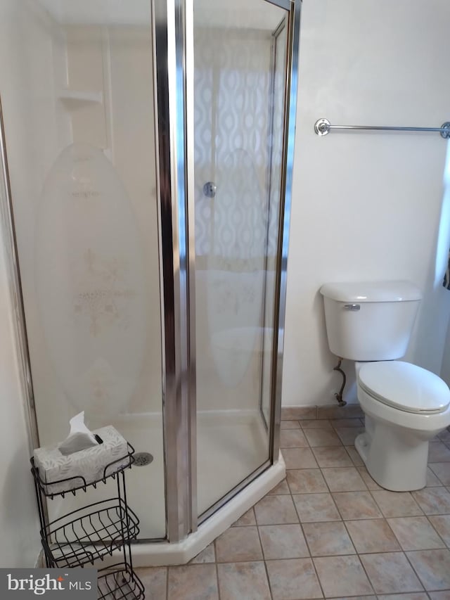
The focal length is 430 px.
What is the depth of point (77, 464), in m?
1.163
